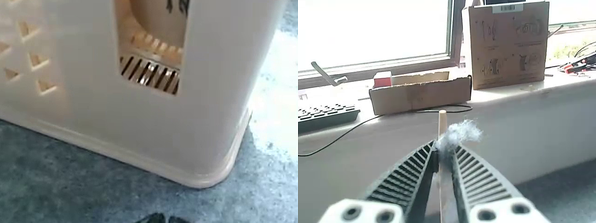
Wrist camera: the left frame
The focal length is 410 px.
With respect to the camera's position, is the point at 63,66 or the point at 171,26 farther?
the point at 63,66

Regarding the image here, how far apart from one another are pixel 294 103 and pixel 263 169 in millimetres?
48

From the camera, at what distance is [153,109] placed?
0.155m

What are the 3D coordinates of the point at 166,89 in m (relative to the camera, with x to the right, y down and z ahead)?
(0.006, -0.008, 0.145)

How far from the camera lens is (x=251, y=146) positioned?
0.654ft

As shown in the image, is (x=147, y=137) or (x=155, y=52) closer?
(x=155, y=52)

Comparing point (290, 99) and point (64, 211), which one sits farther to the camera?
point (290, 99)

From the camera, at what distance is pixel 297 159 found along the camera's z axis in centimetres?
19.5

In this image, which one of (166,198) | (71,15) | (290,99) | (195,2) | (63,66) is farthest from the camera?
(290,99)

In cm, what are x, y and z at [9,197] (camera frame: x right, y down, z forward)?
(-5.9, 3.7, 17.8)

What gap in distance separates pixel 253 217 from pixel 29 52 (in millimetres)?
114

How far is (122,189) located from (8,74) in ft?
0.222

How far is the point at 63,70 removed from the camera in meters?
0.159

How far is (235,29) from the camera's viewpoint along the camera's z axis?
113 mm

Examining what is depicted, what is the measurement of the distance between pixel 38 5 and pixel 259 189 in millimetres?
120

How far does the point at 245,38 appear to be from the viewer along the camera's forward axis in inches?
4.53

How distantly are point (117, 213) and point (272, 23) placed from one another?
0.104 m

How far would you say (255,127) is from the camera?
0.207m

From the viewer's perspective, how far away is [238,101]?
14.0 cm

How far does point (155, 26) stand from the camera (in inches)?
5.27

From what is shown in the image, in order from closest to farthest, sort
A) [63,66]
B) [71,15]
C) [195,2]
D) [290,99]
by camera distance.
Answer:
1. [195,2]
2. [71,15]
3. [63,66]
4. [290,99]

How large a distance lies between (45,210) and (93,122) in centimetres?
4.2

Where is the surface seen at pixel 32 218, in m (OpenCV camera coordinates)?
(-0.048, 0.045, 0.173)
